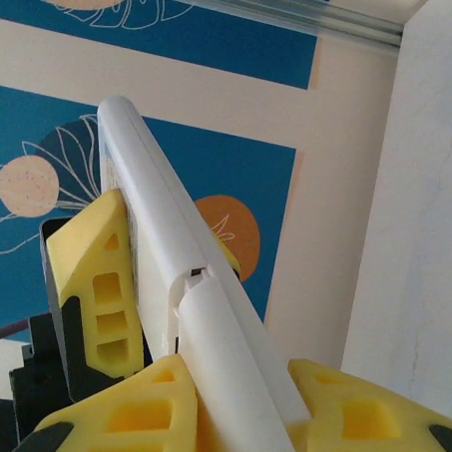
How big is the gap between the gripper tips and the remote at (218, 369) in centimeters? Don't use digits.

three centimetres

